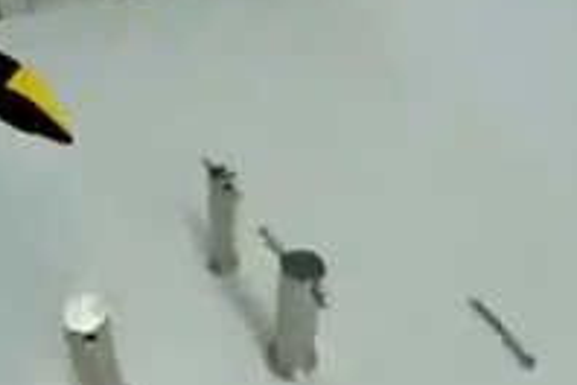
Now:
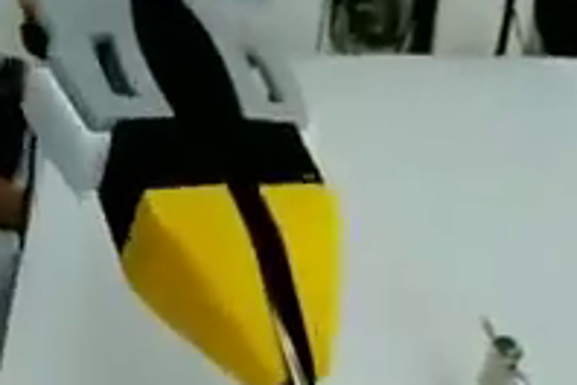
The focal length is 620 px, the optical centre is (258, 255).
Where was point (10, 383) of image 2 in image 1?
out of view
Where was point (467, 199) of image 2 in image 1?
[210, 90]
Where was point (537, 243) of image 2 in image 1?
[274, 113]
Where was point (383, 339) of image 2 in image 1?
[140, 207]
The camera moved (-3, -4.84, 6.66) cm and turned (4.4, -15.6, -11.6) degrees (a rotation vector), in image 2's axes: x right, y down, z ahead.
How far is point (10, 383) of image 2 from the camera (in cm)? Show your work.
Match in image 1: out of view, so can't triangulate
Estimated depth ≈ 29.4 cm
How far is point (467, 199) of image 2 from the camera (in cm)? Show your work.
Match in image 1: (210, 90)
Lens distortion: too large to triangulate
Estimated depth ≈ 41.9 cm
